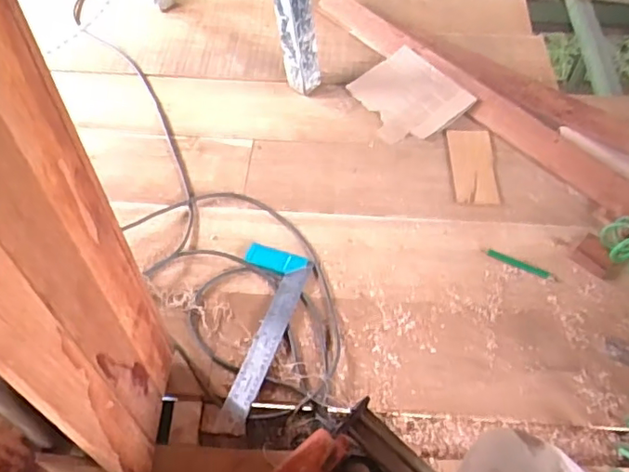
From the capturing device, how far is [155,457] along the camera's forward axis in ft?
2.525

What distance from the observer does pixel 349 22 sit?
1250 mm

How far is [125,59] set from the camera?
118.8 centimetres

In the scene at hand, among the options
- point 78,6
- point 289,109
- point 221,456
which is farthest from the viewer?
point 78,6

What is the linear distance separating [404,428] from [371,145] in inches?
20.41

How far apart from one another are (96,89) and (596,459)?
107.4cm

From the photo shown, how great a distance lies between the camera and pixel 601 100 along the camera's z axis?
1136mm

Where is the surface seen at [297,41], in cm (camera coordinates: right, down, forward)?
(-3.1, -35.4, 105.6)

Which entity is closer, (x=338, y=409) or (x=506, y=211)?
(x=338, y=409)

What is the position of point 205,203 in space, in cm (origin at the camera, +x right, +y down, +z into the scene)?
(-19.3, -5.7, 103.1)

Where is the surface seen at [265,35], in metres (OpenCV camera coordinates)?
(-0.106, -0.432, 1.254)

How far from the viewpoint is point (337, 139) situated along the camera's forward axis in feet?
3.629

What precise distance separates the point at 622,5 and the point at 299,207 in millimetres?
927

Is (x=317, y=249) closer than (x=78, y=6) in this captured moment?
Yes

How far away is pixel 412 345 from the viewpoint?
2.871ft

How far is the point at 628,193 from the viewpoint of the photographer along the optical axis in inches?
38.44

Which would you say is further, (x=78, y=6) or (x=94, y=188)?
(x=78, y=6)

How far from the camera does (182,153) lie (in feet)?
3.583

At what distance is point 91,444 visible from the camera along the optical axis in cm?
55.9

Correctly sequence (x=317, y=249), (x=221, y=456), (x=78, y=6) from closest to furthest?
(x=221, y=456) < (x=317, y=249) < (x=78, y=6)

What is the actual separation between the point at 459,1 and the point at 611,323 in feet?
2.574

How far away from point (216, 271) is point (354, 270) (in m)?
0.225

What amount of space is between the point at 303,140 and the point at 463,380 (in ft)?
1.734
